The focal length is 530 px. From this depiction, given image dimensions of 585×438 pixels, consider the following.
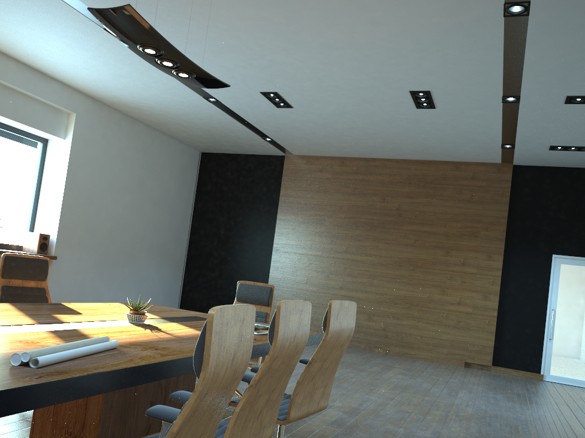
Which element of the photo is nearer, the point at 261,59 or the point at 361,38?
the point at 361,38

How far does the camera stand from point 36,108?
804 cm

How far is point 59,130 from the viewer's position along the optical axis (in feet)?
27.8

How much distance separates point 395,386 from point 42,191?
626cm

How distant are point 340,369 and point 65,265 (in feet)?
15.5

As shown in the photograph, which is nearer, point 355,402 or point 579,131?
point 355,402

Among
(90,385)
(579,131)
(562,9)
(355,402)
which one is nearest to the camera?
(90,385)

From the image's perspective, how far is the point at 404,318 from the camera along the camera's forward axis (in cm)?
979

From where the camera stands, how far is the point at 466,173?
9788 millimetres

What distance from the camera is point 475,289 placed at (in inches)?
371

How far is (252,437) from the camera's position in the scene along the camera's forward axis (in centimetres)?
241

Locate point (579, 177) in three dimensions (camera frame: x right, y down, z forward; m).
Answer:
(4.95, -0.72, 9.19)

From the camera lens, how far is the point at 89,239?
904cm

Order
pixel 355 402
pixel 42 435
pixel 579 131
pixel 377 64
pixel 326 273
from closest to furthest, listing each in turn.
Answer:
pixel 42 435 < pixel 355 402 < pixel 377 64 < pixel 579 131 < pixel 326 273

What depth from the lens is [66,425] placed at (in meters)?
2.95

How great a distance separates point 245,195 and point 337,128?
3.37 m

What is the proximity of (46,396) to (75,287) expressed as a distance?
771 cm

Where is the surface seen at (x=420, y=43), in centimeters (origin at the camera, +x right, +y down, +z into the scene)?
(129, -177, 543)

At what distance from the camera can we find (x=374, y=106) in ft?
24.6

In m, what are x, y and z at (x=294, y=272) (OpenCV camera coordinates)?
(0.04, 1.09, 10.71)

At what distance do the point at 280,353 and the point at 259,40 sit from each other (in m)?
4.37

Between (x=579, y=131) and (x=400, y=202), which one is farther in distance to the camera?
(x=400, y=202)

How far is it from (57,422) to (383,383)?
182 inches
